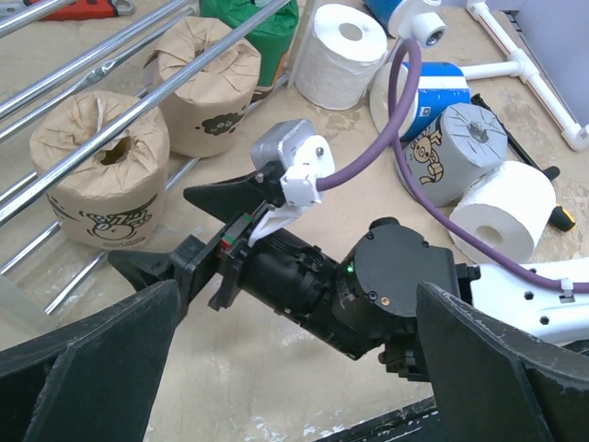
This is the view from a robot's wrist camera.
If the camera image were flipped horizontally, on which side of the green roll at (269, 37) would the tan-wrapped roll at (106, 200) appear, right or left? right
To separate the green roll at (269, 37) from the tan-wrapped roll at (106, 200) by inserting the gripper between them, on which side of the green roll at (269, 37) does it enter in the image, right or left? left
